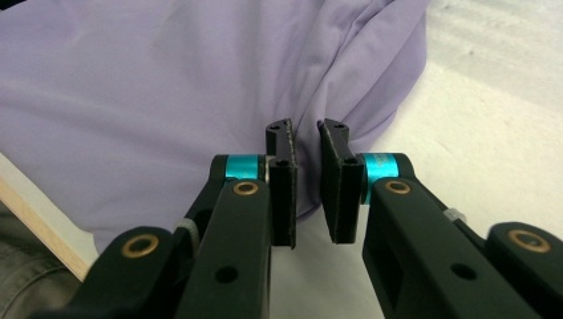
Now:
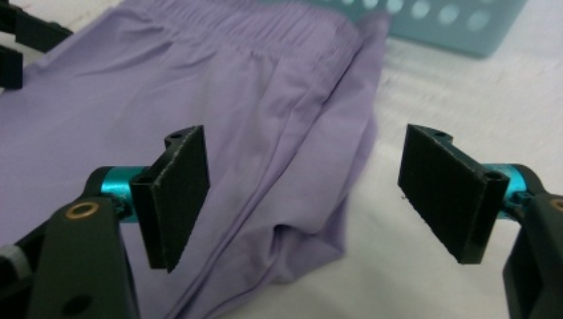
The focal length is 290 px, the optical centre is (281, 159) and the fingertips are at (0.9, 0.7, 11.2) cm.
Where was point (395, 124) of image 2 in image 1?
[458, 50]
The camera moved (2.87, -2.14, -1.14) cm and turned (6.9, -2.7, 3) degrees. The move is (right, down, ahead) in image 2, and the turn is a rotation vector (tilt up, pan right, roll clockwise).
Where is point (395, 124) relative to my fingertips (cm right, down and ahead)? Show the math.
Same point in image 1: (458, 50)
Lens distortion: small
Corrected for the turn = (458, 50) rotated by (-6.9, 2.7, -3) degrees = (465, 77)
Parallax in x = 465 − 395 = 70 px
Pixels from centre = 465 − 281 = 184 px
Depth = (focal length × move right − pixels from centre × move ahead) ÷ parallax = (290 × 2.87 − 184 × (-1.14)) ÷ 70 = (832.3 − (-209.76)) ÷ 70 = 1042.06 ÷ 70 = 14.9 cm
Right of the camera = (x − centre x) × depth ÷ focal length = (395 − 281) × 14.9 ÷ 290 = 5.9 cm
Down from the camera = (y − centre y) × depth ÷ focal length = (124 − 159) × 14.9 ÷ 290 = -1.8 cm
Offset = (right, down, depth) − fingertips = (5.9, -1.8, 14.9) − (0.9, 0.7, 11.2) = (5.0, -2.5, 3.7) cm
Between the fingers? no
